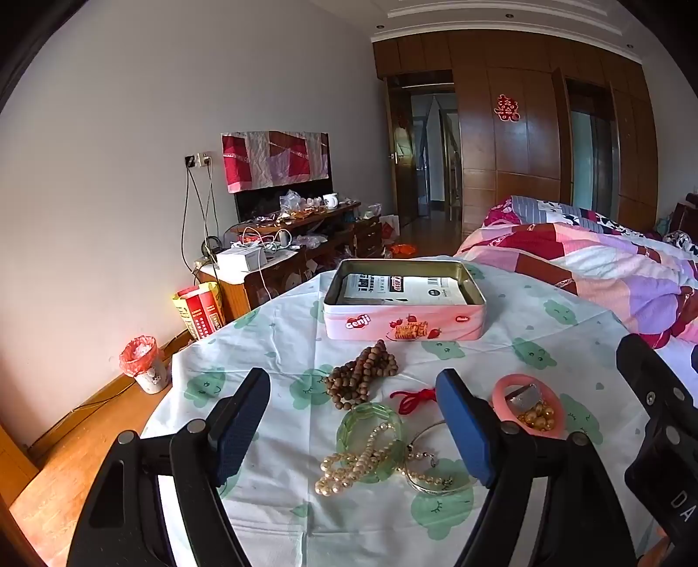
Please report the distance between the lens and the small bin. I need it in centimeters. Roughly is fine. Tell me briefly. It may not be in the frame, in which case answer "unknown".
From the lens, the small bin is about 93 cm away.

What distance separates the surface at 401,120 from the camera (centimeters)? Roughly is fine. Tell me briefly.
The surface at 401,120 is at a depth of 296 cm.

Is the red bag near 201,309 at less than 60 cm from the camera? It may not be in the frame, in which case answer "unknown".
No.

